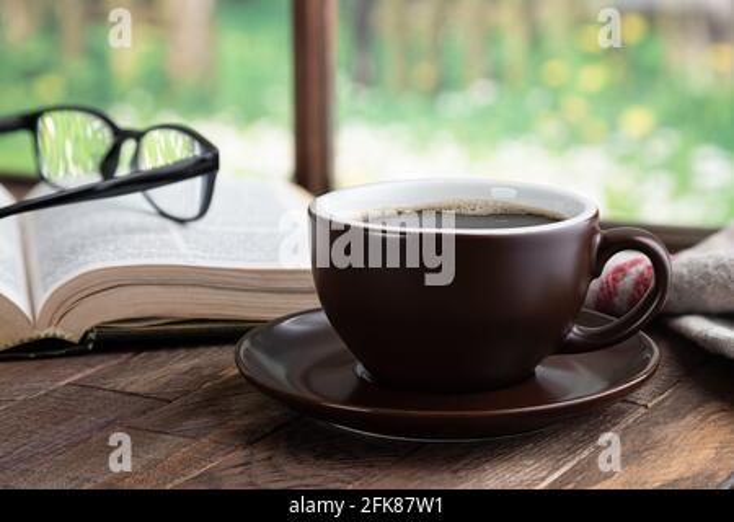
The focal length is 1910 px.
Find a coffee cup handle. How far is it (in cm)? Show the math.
Pixel: (641, 307)
Edges: (594, 349), (651, 234)
Size in pixels = sqrt((651 - 594)^2 + (349 - 234)^2) = 128 px
Actual size: about 4.6 cm
Distance from the camera = focal length * actual size / size in pixels = 1910 * 4.6 / 128 = 68.6 cm
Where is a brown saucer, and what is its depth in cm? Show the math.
Pixel: (415, 415)
Edges: (242, 372), (646, 379)
Size in pixels = sqrt((646 - 242)^2 + (379 - 372)^2) = 404 px
Actual size: about 14.5 cm
Distance from the camera = focal length * actual size / size in pixels = 1910 * 14.5 / 404 = 68.6 cm
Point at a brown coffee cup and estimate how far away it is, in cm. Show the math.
Pixel: (481, 287)
Edges: (315, 281), (667, 284)
Size in pixels = sqrt((667 - 315)^2 + (284 - 281)^2) = 352 px
Actual size: about 12.3 cm
Distance from the camera = focal length * actual size / size in pixels = 1910 * 12.3 / 352 = 66.7 cm
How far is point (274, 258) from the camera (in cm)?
80.4
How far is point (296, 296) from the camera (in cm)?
79.3
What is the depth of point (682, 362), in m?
0.76
